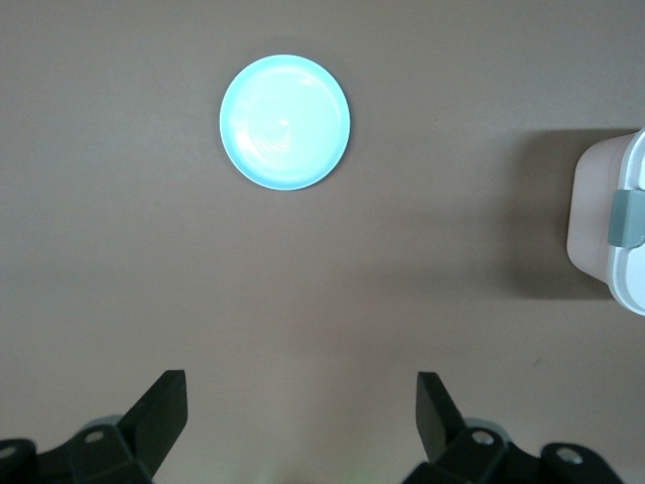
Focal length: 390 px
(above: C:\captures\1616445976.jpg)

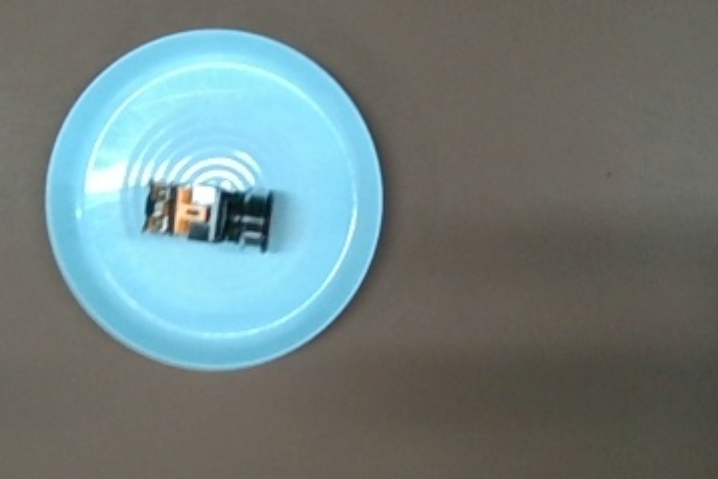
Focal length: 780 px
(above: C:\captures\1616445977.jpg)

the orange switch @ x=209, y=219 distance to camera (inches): 16
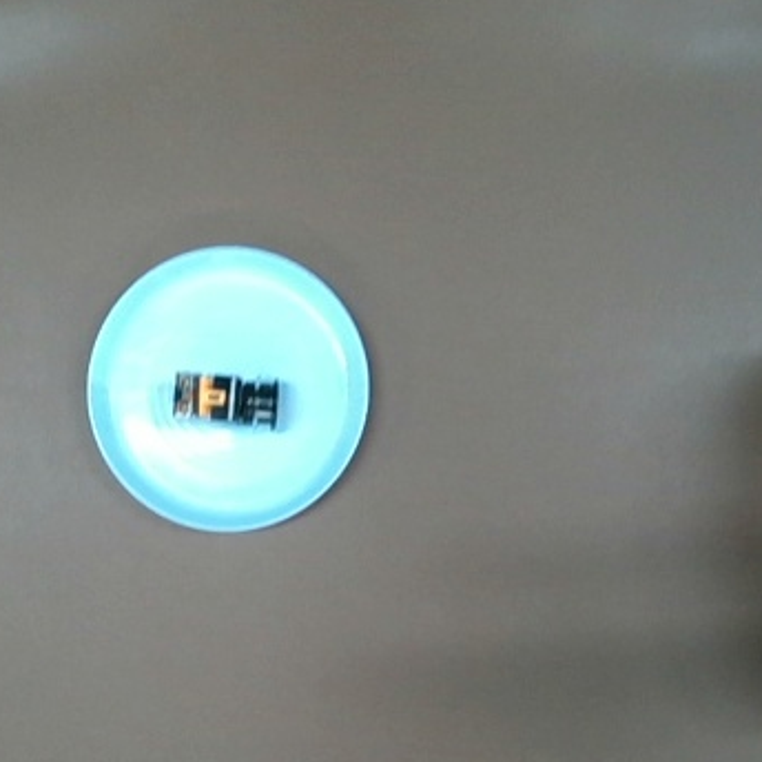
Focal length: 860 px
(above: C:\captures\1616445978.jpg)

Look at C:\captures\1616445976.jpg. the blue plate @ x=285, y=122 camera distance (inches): 22
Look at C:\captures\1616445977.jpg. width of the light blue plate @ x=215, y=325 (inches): 7
